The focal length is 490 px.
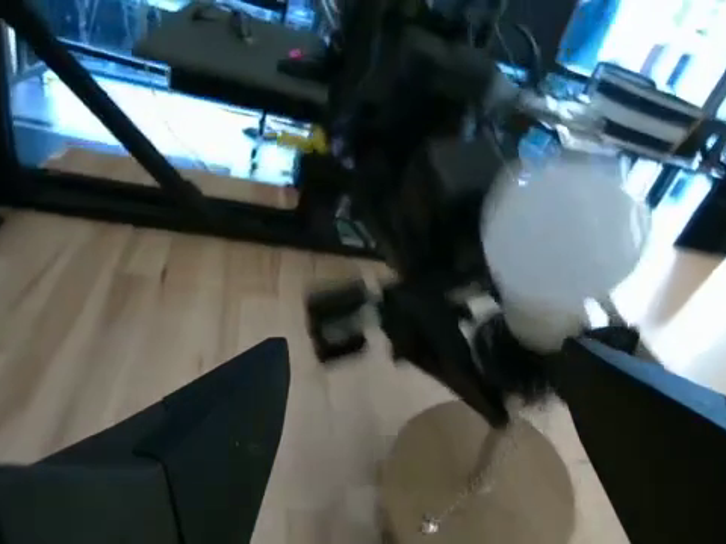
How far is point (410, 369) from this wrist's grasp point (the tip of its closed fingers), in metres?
0.414

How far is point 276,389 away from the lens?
9.6 cm

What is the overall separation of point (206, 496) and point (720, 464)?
0.068m

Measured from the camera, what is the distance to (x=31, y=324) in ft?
1.425

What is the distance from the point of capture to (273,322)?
0.518 m

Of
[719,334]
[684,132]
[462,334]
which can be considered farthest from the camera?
[684,132]

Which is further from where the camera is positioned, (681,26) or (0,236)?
(681,26)

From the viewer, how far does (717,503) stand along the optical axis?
2.39 inches

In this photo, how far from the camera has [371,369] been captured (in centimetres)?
49.8

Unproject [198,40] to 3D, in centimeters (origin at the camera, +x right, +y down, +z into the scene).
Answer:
(-30.5, -43.3, 92.3)

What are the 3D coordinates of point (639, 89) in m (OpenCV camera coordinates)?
(1.168, -0.770, 2.012)

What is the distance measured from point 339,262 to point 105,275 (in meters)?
0.274

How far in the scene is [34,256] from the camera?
1.661 ft

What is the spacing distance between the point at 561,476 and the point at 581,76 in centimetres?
360.4

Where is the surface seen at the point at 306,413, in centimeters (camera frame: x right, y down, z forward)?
(-4.9, 12.4, 43.1)

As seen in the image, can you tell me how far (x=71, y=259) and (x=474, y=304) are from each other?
0.441m

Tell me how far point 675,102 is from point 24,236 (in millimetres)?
2356

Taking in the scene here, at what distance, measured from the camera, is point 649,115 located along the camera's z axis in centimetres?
203.5

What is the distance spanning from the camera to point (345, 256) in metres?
0.666

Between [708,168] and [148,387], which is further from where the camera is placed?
[708,168]

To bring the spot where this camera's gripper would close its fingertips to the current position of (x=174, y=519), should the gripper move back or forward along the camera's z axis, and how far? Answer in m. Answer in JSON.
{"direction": "back", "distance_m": 0.047}

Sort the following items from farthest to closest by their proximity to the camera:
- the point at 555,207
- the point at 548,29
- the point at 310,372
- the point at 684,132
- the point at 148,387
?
1. the point at 548,29
2. the point at 684,132
3. the point at 310,372
4. the point at 148,387
5. the point at 555,207

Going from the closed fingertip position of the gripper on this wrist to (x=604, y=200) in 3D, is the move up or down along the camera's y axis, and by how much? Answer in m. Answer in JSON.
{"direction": "up", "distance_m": 0.043}

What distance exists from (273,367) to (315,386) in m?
0.379

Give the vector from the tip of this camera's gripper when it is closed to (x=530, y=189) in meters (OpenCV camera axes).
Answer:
(0.044, -0.048, 0.061)

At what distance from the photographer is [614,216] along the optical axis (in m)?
0.160

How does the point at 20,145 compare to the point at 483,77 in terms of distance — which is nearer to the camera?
the point at 483,77
